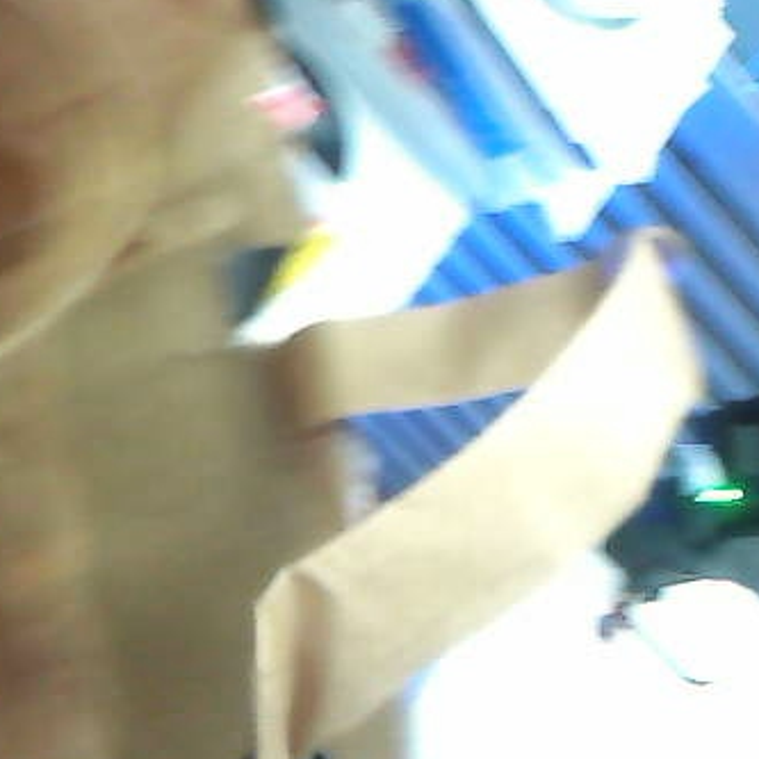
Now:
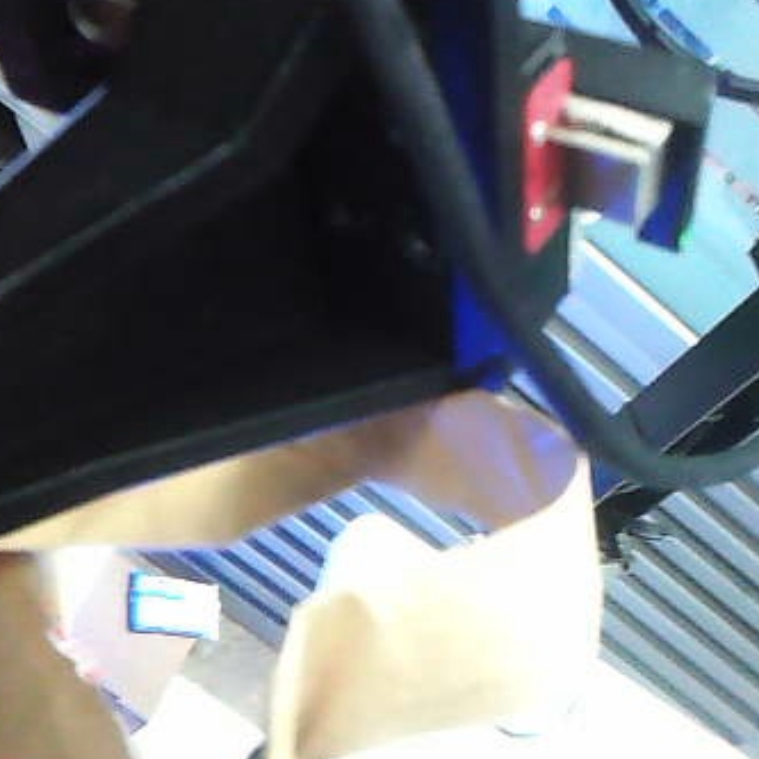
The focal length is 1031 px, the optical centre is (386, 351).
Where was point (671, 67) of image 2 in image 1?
moved
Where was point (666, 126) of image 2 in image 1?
moved
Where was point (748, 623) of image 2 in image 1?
out of view
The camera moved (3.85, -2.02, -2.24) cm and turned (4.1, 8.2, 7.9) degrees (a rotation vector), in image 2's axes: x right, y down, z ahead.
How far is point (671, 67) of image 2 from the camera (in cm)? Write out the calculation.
Same point in image 1: it moved, so can't triangulate
Depth ≈ 10.8 cm
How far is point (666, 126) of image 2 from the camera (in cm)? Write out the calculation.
Same point in image 1: it moved, so can't triangulate
Depth ≈ 10.4 cm
